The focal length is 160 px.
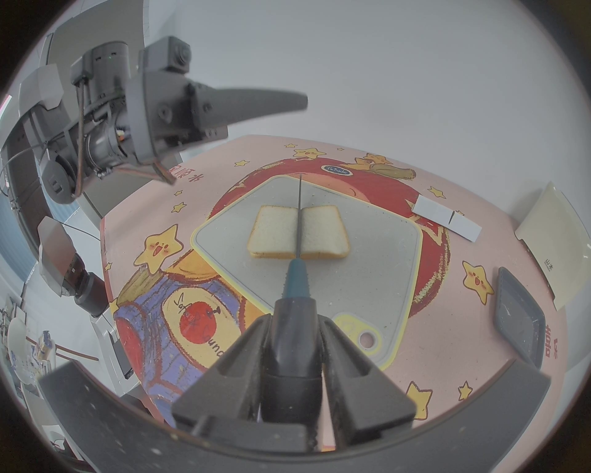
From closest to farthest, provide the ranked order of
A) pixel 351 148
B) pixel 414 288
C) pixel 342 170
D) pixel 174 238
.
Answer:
pixel 414 288 → pixel 174 238 → pixel 342 170 → pixel 351 148

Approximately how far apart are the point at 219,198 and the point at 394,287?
0.877 ft

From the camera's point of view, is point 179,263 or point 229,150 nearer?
point 179,263

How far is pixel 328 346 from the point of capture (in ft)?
0.204

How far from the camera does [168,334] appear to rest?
0.108m

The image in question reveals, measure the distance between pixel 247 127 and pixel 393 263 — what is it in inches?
24.89

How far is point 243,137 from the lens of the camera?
0.507m

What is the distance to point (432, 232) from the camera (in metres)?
0.177

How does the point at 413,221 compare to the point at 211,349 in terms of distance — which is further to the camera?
the point at 413,221

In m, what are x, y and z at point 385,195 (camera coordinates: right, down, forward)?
(0.148, -0.067, 0.235)

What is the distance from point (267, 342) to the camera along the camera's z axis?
6.6cm

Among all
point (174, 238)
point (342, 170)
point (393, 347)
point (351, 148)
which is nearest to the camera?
point (393, 347)

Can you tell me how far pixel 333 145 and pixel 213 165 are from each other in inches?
12.43

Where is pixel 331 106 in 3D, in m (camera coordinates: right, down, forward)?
(0.092, -0.331, 0.332)

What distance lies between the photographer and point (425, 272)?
14.0cm

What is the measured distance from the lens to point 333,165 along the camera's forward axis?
0.307 meters

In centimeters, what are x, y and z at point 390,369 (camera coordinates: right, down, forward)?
(7.2, 10.0, 8.7)

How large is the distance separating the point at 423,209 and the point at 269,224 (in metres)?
0.214

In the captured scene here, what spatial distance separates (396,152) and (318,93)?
0.247 metres

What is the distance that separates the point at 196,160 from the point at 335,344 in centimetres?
52.1

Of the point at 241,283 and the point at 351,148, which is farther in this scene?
the point at 351,148

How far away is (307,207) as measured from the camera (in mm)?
212

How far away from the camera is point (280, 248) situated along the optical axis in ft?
0.511
